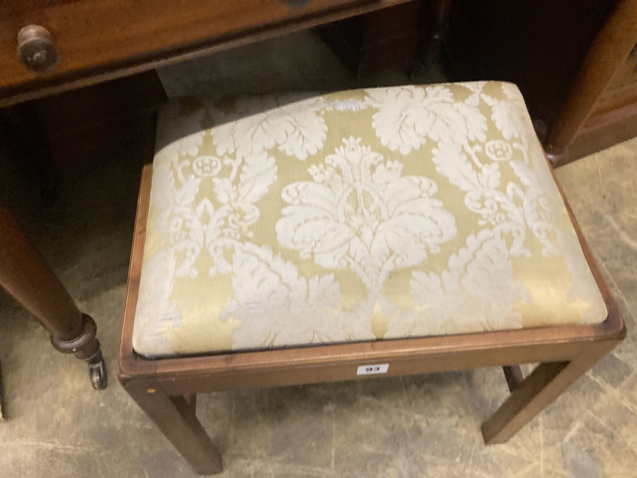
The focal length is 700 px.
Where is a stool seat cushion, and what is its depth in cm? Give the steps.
Position in the image: (353, 221)
Edges: (146, 231), (566, 212)
Span in the image = √((566 − 146)² + (231 − 212)²) = 420 px
True span ≈ 46.5 cm
Distance from the camera = focal length × true span ÷ span in the image = 700 × 46.5 ÷ 420 = 77.5 cm
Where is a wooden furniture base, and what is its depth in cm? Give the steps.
Position in the image: (343, 364)
Edges: (118, 371), (622, 337)
Span in the image = √((622 − 118)² + (371 − 337)²) = 505 px
True span ≈ 54.8 cm
Distance from the camera = focal length × true span ÷ span in the image = 700 × 54.8 ÷ 505 = 76.0 cm
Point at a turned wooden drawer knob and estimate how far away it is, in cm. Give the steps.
Position in the image: (36, 48)
Edges: (28, 25), (44, 70)
Span in the image = √((44 − 28)² + (70 − 25)²) = 48 px
True span ≈ 4.3 cm
Distance from the camera = focal length × true span ÷ span in the image = 700 × 4.3 ÷ 48 = 62.7 cm
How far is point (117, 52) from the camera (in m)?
0.657
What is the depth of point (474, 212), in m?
0.773
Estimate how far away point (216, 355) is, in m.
0.728
